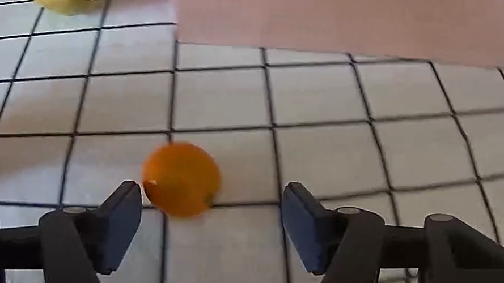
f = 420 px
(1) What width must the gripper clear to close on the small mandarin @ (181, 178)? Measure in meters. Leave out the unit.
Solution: 0.032
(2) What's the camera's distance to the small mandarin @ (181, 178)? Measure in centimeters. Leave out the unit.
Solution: 15.7
